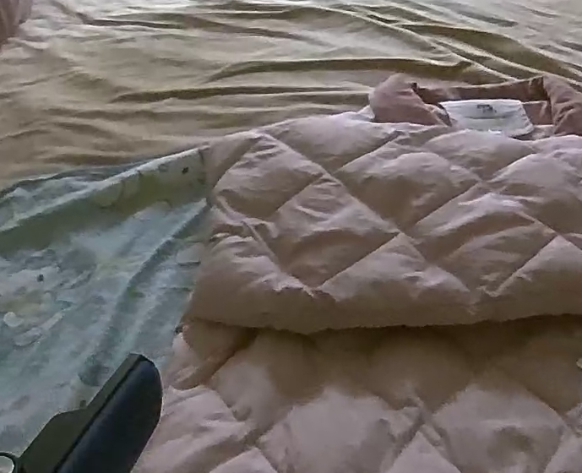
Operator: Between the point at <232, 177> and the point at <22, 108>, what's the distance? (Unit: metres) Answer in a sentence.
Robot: The segment joining the point at <232, 177> and the point at <22, 108> has a length of 0.473 metres.
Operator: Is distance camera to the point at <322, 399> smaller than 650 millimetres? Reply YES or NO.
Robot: YES
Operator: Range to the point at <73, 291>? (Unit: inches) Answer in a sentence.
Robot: In camera coordinates, the point at <73, 291> has a depth of 16.2 inches.
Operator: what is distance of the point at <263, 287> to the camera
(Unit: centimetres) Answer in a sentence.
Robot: In camera coordinates, the point at <263, 287> has a depth of 31.9 centimetres.
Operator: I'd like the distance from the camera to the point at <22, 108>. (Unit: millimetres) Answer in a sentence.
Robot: From the lens, the point at <22, 108> is about 668 millimetres away.
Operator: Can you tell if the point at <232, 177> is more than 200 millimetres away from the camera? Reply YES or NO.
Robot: YES
